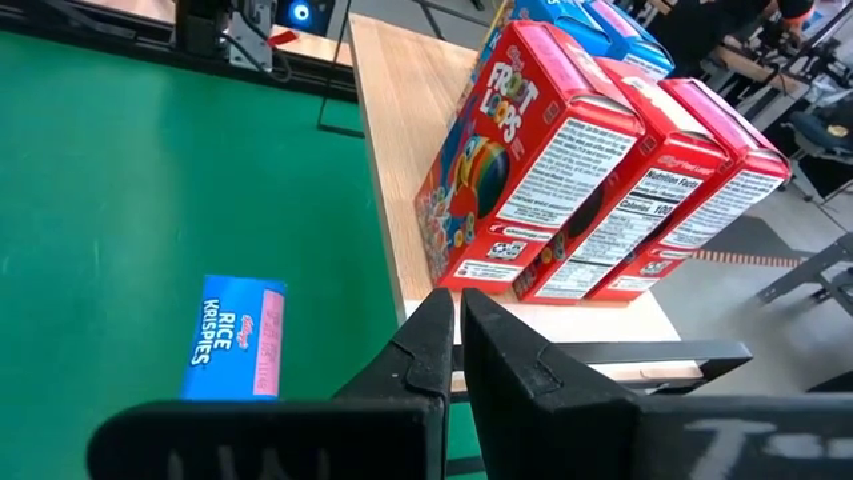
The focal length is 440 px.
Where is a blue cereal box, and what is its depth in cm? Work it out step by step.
Position in the image: (235, 355)
Edge pixels: (195, 337), (280, 343)
Size in pixels = sqrt((280 - 195)**2 + (343 - 337)**2) = 85 px
Actual size ~ 3.7 cm
Distance = focal length * actual size / size in pixels = 440 * 3.7 / 85 = 19.2 cm
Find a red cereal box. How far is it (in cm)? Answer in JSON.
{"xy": [751, 175], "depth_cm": 20.6}
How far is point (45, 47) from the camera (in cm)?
45.9
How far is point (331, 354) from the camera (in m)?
0.348
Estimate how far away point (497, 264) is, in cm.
22.2
